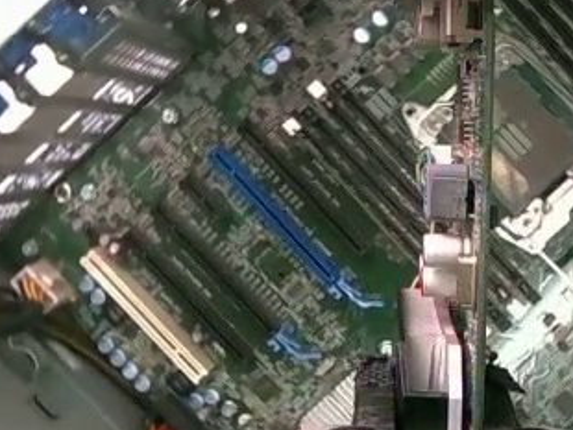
Roughly how much farther back than the gpu located at (457, 191) is the motherboard located at (176, 170)? Give it in inches. -> 9.7 in
What is the distance between the camera and the spot at pixel (43, 215)? Give it in inches. -> 15.7 in
Range to the processor socket located at (555, 170)? Give it in inches. -> 14.1 in
Is it the spot at pixel (113, 63) or the spot at pixel (538, 181) that's closer to the camera? -> the spot at pixel (113, 63)
Measure how much further back the spot at pixel (341, 386) is relative to the spot at pixel (37, 11). Give it in inches. -> 5.7 in
What's the camera depth reading for the spot at pixel (195, 237)? Give it in inches. -> 15.3 in
Could you work out the distance between the motherboard located at (176, 170) and the gpu located at (457, 191)? Give it in inches. -> 10.3 in
